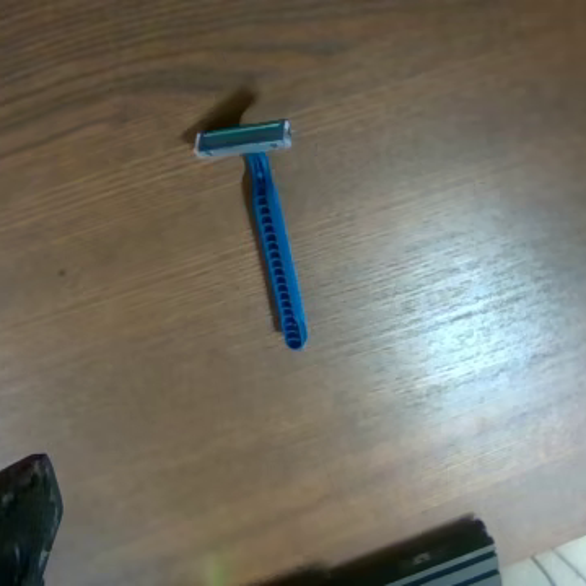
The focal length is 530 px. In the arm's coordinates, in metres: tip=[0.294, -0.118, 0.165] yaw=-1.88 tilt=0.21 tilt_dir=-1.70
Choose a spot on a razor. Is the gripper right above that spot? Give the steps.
Razor: pixel (269, 228)
Going straight down, the gripper lands at: (240, 226)
Offset right in the image ≈ 0.013 m
Offset up in the image ≈ 0.000 m
Image right, in the arm's axes = (cos(yaw), sin(yaw)) = (cos(-1.88), sin(-1.88)) = (-0.304, -0.953)
Image up, in the arm's axes = (-sin(yaw), cos(yaw)) = (0.953, -0.304)
Move = offset right · image right + offset up · image up = 0.013 · (-0.304, -0.953) + 0.000 · (0.953, -0.304) = (-0.004, -0.012) m
Target = tip + move = (0.294, -0.118) + (-0.004, -0.012) = (0.290, -0.130) m
Length of the move = √((-0.004)² + (-0.012)²) = 0.013 m
Lined up (within 0.02 m)? 0.013 < 0.02, so yes
